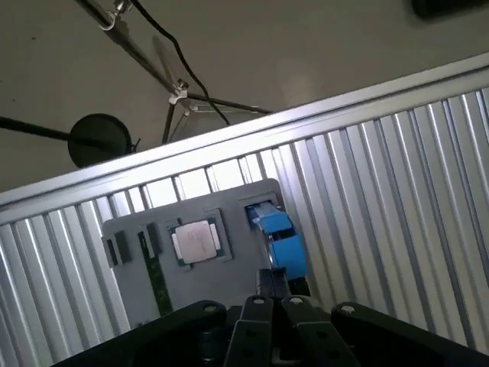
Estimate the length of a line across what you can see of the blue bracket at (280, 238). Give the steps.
Physical span: about 2.0 cm
Endpoints: (268, 245), (295, 231)
Span in the image = sqrt((295 - 268)^2 + (245 - 231)^2) = 30 px
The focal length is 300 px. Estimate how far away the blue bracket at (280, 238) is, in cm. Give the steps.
Distance = focal length * physical span / span in the image = 300 * 2.0 / 30 = 20.0 cm
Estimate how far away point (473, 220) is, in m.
0.348
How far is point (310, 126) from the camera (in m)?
0.346
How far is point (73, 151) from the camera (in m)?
1.098
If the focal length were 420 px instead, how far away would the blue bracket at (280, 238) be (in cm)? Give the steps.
Distance = focal length * physical span / span in the image = 420 * 2.0 / 30 = 28.0 cm
